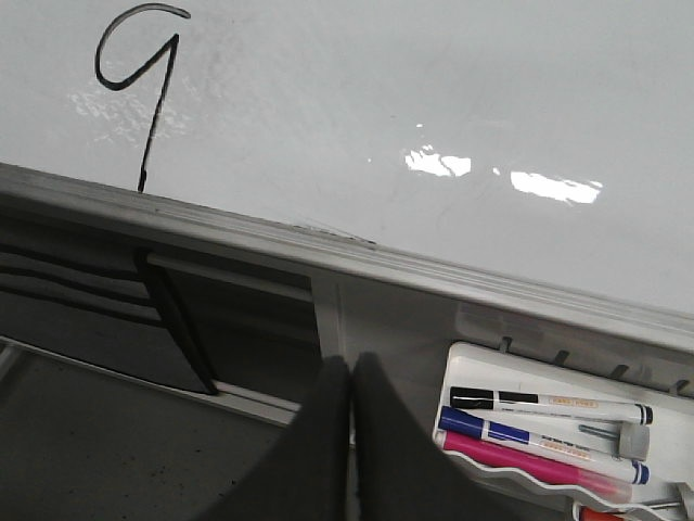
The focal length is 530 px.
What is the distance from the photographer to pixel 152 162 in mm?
319

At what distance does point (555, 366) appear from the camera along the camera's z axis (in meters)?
0.405

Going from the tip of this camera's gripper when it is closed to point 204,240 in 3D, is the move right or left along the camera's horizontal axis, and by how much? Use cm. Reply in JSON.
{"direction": "left", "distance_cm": 8.8}

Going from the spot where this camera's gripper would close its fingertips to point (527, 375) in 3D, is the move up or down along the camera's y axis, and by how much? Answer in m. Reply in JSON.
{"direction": "down", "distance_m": 0.065}

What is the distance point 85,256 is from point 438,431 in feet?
1.084

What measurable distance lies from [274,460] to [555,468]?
0.357 metres

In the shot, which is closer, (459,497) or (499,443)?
(459,497)

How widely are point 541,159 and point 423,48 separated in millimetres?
81

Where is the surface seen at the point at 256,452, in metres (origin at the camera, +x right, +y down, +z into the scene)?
(-0.190, 0.405, 1.066)

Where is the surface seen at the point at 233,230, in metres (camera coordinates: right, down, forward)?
(-0.069, -0.011, 0.311)

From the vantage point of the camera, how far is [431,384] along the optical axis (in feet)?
1.602

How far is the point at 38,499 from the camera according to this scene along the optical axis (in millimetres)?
1029

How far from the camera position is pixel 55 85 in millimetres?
323

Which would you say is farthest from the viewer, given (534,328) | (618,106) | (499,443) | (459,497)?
(499,443)

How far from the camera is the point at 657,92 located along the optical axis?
0.808 feet

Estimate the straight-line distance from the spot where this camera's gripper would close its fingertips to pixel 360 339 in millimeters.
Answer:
335

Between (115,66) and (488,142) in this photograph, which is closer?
(488,142)

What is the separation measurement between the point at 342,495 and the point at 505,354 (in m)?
0.364

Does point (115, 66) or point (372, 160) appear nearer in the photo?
point (372, 160)

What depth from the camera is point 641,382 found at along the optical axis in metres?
0.395

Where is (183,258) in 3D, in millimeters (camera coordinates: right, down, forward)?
(-138, 8, 438)

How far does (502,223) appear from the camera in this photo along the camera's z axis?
0.907 ft

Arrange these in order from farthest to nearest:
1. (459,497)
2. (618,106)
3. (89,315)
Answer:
(89,315) → (618,106) → (459,497)

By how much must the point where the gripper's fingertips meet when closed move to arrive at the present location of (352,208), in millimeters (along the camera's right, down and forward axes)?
(0, -54, 177)

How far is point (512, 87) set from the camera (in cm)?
26.2

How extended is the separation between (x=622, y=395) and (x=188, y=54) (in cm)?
37.9

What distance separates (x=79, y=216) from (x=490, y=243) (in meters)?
0.258
